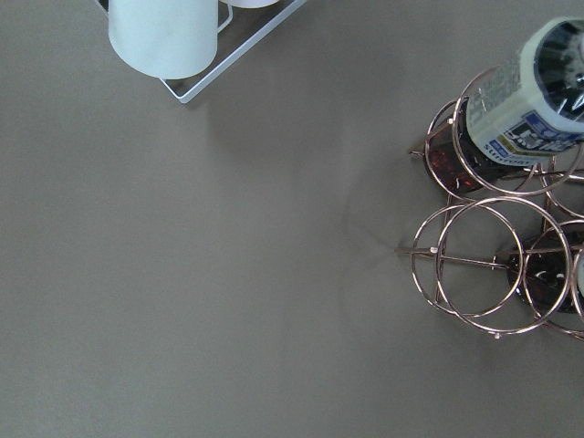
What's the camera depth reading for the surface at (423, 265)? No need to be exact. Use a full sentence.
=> By my estimate, the surface at (423, 265) is 382 millimeters from the camera.
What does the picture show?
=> A plain grey surface seen from above, with white mugs on a white rack at the top left and a copper-coloured wire rack holding bottles or jars at the right.
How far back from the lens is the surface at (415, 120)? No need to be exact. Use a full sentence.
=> Measured from the camera, the surface at (415, 120) is 385 millimeters away.
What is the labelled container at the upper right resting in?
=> A copper-coloured wire rack
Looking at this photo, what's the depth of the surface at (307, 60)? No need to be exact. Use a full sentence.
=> Looking through the camera, the surface at (307, 60) is about 387 millimeters away.
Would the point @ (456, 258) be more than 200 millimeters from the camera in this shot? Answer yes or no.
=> yes
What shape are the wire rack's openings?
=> They are round rings.
